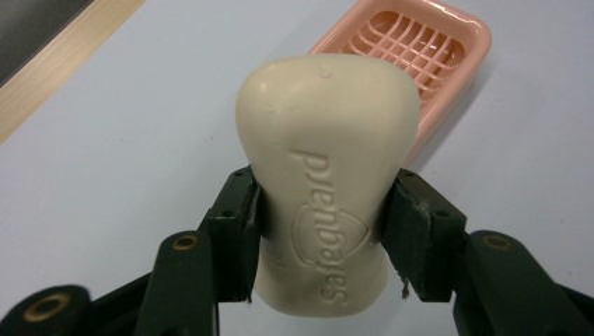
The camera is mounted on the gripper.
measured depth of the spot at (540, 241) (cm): 16.2
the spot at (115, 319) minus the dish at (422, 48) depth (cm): -12.8
